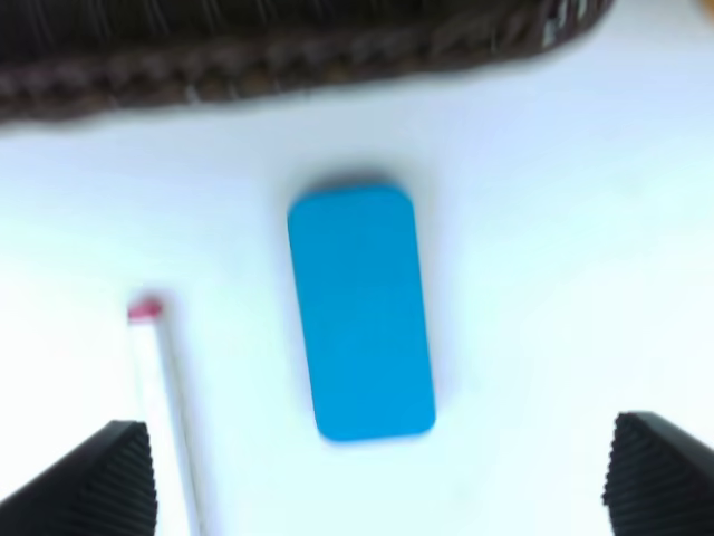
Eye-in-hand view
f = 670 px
- From the camera, how far is the white table near x=580, y=223?
A. 46 cm
B. 16 cm
C. 27 cm
- C
- What's the distance to the blue rectangular eraser block near x=359, y=316 from the camera position?
A. 26 cm
B. 13 cm
C. 53 cm
D. 7 cm
- A
- For this image, determine the depth of the spot at x=446, y=328.
A. 6 cm
B. 3 cm
C. 13 cm
D. 28 cm
- D
- Please tell me the depth of the spot at x=500, y=188 as seen from the camera.
A. 16 cm
B. 9 cm
C. 27 cm
D. 5 cm
- C
